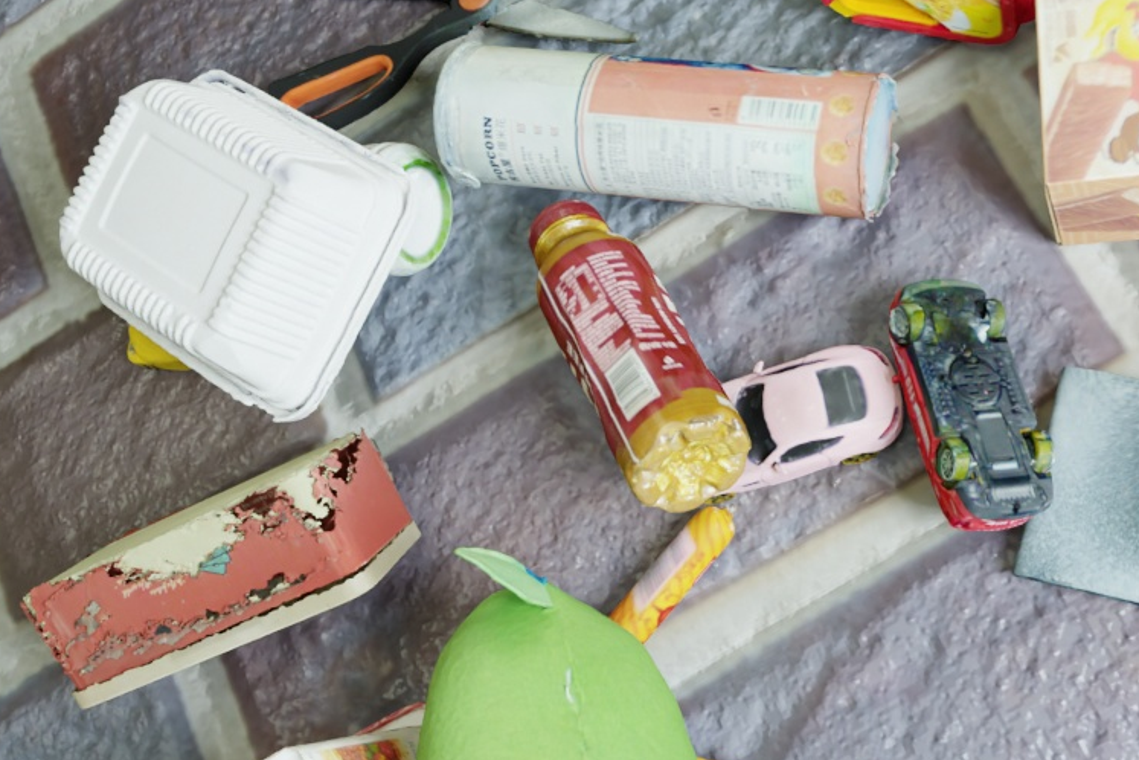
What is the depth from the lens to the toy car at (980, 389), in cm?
61.6
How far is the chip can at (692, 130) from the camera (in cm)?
67.4
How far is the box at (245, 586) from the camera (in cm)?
67.6
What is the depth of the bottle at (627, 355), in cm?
65.3
